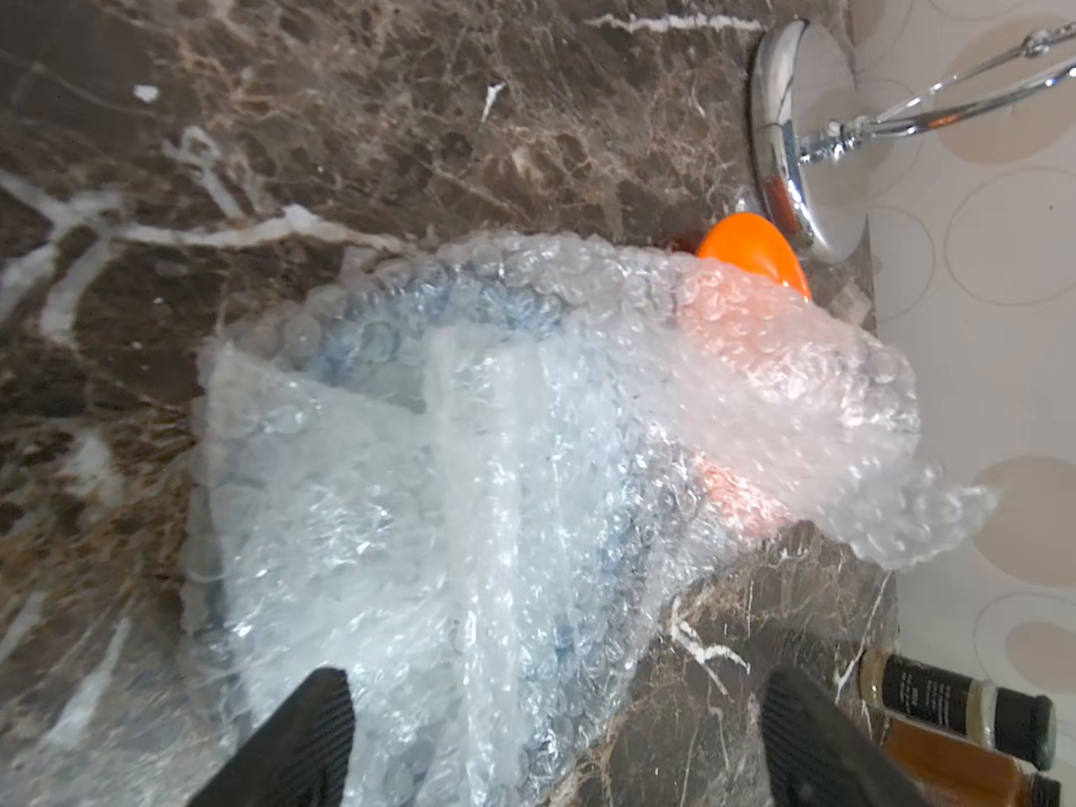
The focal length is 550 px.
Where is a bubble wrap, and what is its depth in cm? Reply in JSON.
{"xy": [387, 565], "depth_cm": 13.0}
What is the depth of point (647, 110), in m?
0.253
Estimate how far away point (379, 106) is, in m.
0.161
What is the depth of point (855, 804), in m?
0.068
